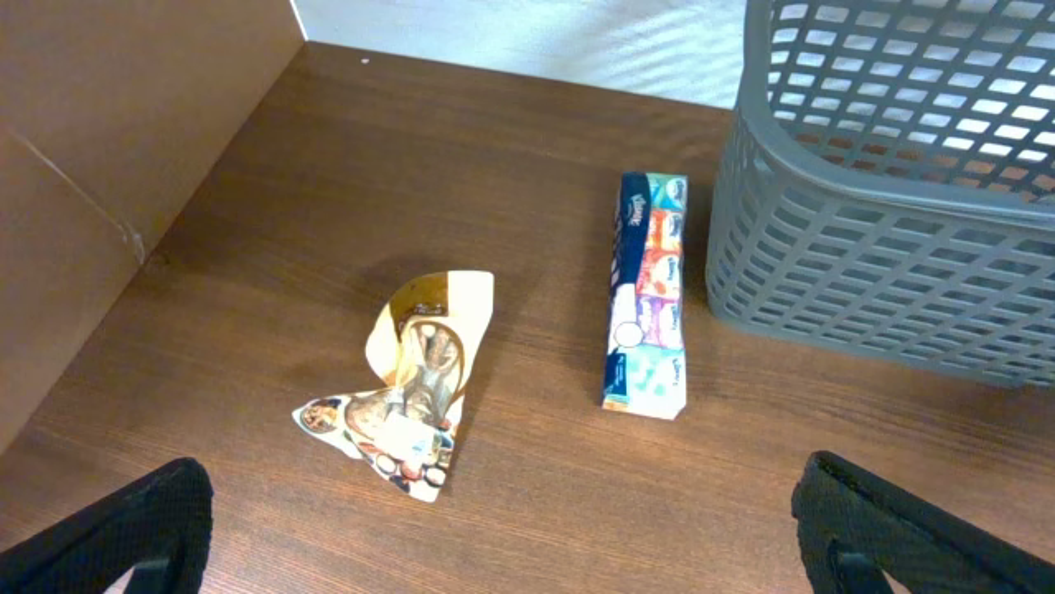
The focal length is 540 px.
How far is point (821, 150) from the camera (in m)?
0.635
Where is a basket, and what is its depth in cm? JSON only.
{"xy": [881, 249], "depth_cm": 36.4}
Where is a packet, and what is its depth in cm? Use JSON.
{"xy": [389, 426], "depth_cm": 47.6}
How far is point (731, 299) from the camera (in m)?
0.517
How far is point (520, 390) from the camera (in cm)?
53.6
